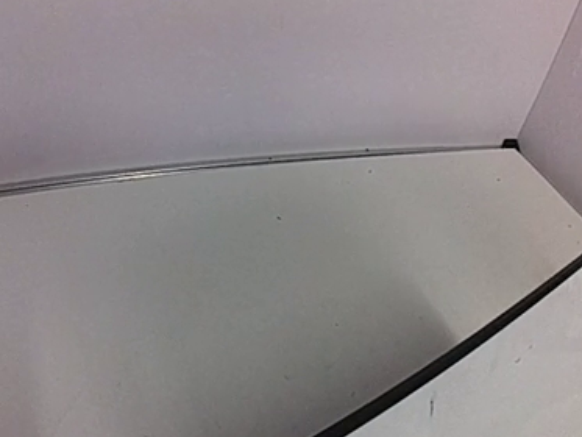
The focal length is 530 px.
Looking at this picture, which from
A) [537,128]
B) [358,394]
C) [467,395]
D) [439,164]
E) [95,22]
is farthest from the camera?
[537,128]

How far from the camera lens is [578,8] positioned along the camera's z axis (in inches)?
28.00

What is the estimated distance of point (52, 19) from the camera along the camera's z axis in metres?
0.491

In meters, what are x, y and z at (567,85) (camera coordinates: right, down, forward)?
(0.443, -0.221, 0.762)

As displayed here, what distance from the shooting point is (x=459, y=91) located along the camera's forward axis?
0.755m

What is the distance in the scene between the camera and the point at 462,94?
762 mm

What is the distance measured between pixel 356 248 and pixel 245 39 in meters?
0.271

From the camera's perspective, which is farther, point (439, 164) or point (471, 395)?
point (439, 164)

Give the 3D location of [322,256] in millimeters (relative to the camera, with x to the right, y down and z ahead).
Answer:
(33, 40, 561)

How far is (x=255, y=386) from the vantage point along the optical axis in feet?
1.409

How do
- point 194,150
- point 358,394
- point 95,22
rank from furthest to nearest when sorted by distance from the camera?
1. point 194,150
2. point 95,22
3. point 358,394

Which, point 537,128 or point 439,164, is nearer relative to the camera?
point 439,164

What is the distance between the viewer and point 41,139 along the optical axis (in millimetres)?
576

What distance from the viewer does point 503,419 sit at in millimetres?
270

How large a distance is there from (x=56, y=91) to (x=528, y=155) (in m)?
0.745

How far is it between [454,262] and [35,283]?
0.451m

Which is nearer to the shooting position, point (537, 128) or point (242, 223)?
point (242, 223)

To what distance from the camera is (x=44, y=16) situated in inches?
19.10

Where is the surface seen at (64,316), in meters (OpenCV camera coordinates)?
(-0.206, 0.086, 0.448)

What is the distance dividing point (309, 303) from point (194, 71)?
29.7 centimetres

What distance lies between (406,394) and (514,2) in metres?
0.652

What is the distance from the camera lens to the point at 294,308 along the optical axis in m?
0.501

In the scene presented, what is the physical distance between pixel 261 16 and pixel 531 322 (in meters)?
0.452
